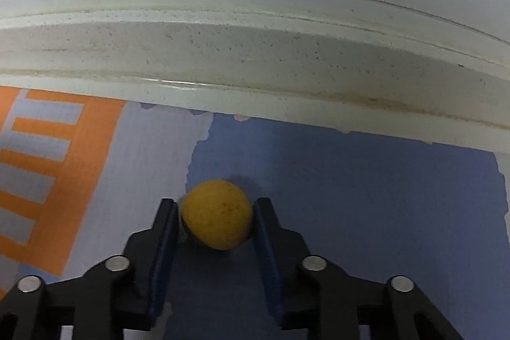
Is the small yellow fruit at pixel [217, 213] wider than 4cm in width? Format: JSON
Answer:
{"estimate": false}
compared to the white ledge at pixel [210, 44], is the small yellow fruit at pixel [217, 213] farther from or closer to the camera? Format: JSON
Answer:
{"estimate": "closer"}
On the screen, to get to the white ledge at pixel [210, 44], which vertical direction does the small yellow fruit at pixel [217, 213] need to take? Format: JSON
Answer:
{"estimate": "up"}
